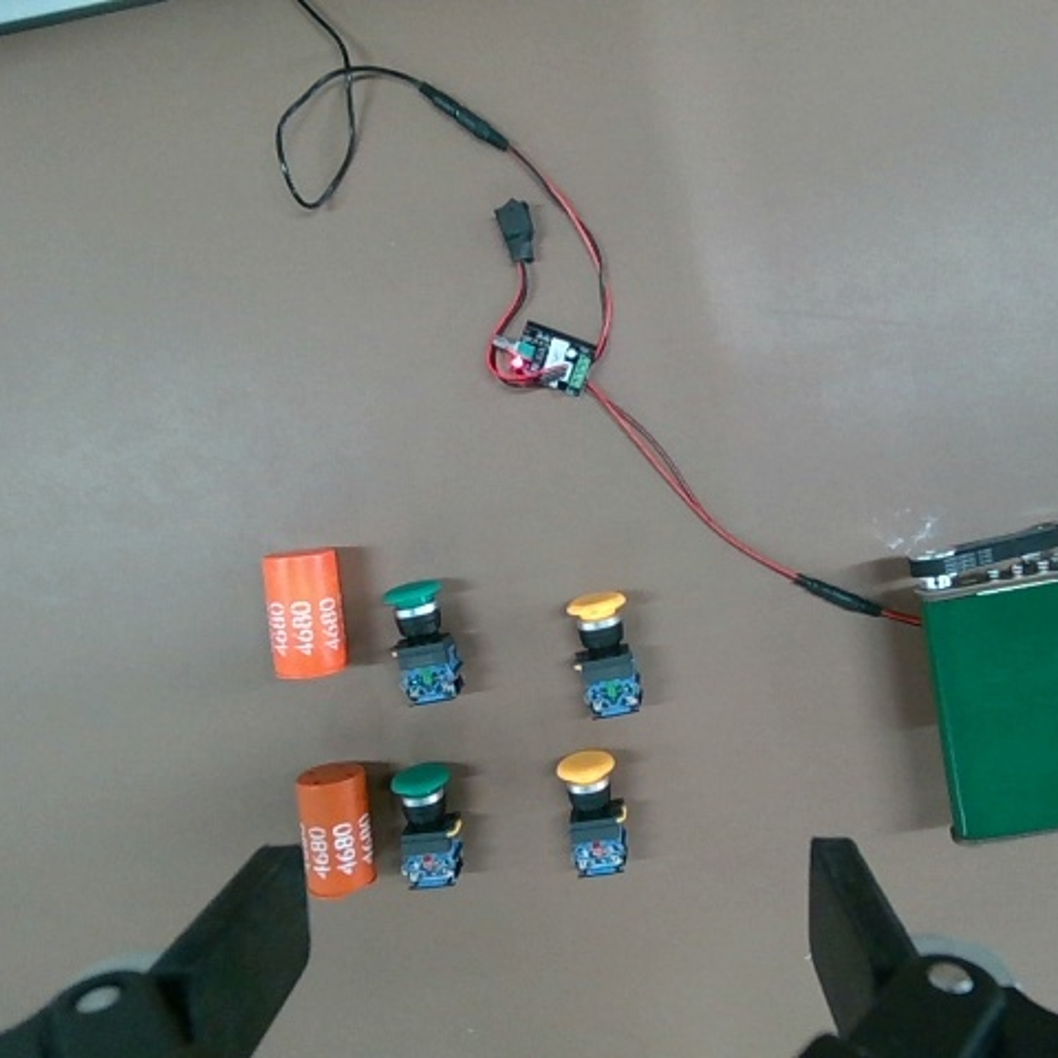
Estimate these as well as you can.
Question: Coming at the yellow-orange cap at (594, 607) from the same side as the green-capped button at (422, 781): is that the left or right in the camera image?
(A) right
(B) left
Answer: B

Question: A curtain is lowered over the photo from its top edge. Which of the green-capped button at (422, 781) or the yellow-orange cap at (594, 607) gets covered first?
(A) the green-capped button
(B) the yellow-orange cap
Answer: B

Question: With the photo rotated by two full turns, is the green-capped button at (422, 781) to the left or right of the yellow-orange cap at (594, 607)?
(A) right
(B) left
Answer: B

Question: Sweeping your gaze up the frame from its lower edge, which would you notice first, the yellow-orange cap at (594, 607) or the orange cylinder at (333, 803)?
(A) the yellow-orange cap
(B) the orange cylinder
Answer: B

